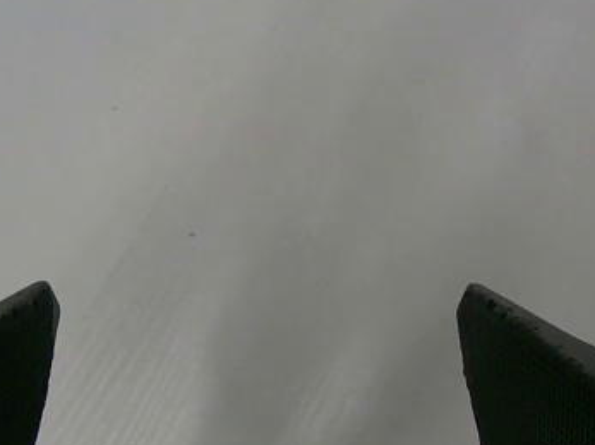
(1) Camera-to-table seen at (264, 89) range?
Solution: 30.7cm.
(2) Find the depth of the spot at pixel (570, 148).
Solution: 27.7cm.
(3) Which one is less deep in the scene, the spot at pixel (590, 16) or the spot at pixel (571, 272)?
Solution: The spot at pixel (571, 272).
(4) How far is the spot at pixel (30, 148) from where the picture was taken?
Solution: 30.9cm.
